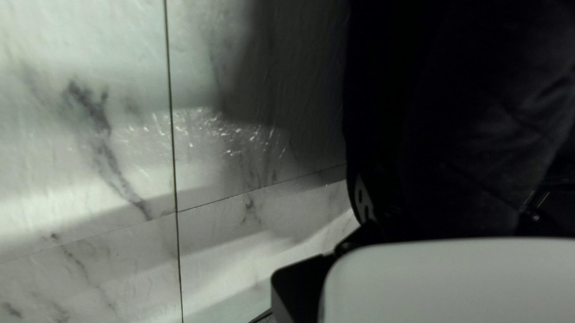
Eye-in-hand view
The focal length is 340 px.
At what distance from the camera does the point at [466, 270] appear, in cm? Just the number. 7.3
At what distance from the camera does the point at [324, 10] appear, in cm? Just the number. 14.5
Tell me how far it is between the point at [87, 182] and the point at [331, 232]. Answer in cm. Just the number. 17.9
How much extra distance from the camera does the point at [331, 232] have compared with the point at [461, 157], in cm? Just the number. 16.8
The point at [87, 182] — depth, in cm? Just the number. 12.7
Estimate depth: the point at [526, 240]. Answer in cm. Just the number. 8.1
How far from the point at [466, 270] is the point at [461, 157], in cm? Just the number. 3.2
